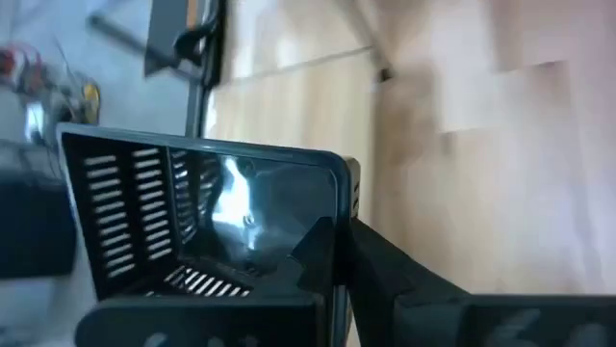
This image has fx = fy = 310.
the point at 589,24 depth beyond the black basket at 202,222:
3.8 cm
foreground pick, the point at 34,71 vs the point at 575,259:
The point at 575,259
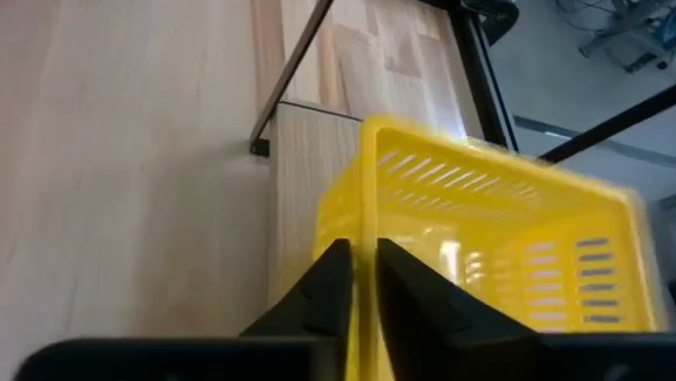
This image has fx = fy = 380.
the point at 304,97 depth beyond the point at 68,114:
6.9 cm
foreground pick, the point at 608,33 vs the point at 285,118:
The point at 285,118
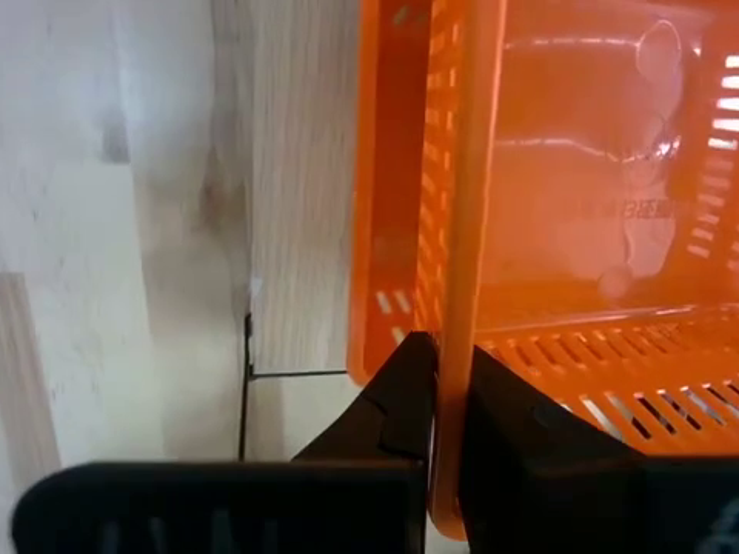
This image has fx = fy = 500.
foreground pick, the point at 110,285 vs the orange basket at 631,200:
The orange basket at 631,200
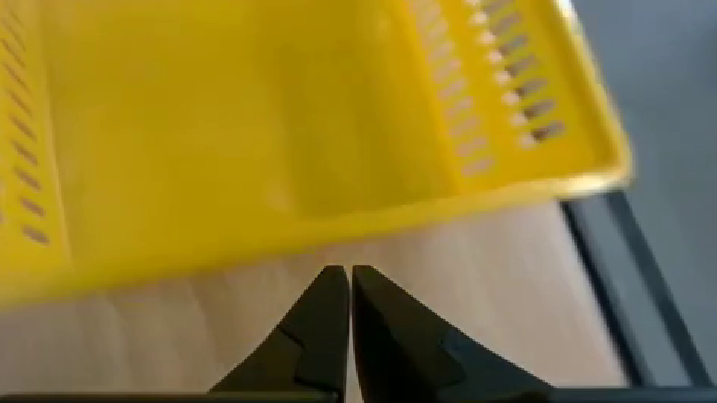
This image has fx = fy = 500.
foreground pick, the yellow basket at 239,105 vs the point at 96,379:
The point at 96,379
